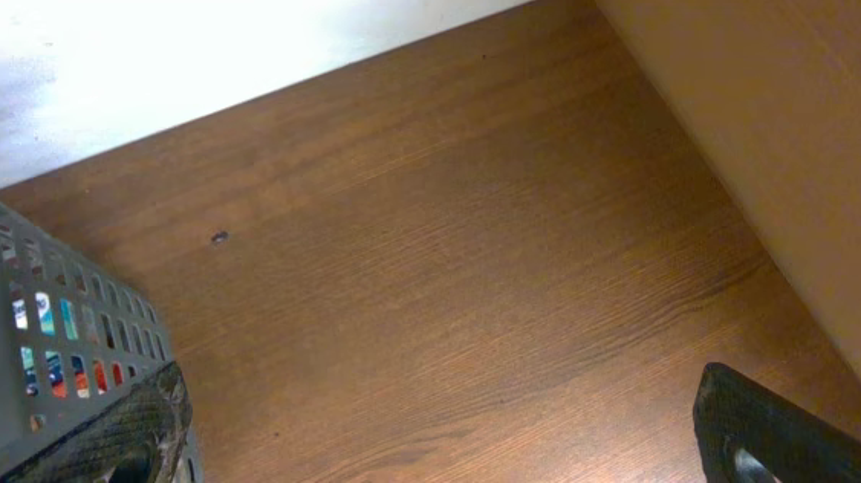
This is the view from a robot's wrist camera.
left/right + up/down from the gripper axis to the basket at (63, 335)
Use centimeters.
left: 21.7 centimeters and down: 11.1 centimeters

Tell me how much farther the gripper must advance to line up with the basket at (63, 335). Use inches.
5.9 inches

